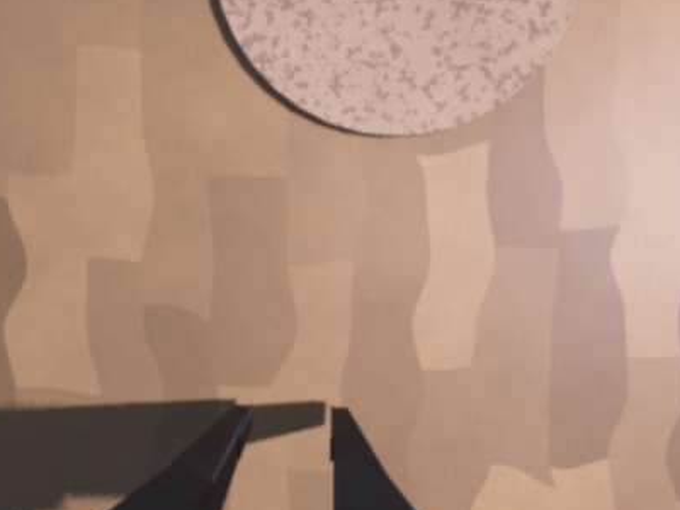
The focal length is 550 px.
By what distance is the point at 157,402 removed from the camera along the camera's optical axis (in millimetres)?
162

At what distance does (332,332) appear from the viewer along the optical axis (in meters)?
0.161

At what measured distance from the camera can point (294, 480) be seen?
0.539 feet

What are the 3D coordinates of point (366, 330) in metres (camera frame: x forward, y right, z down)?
(0.161, 0.008, 0.022)

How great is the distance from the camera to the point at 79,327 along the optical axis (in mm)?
160

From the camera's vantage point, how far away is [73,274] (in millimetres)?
159

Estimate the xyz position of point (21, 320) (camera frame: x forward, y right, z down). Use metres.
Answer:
(0.160, -0.092, 0.019)

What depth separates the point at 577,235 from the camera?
159 mm

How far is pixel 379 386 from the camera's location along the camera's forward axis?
162mm

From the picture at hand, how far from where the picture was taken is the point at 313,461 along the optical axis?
0.164m

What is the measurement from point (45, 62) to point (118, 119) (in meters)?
0.026

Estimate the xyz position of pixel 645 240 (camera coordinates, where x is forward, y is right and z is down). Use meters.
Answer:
(0.159, 0.088, -0.004)

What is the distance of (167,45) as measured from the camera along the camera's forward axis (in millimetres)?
153
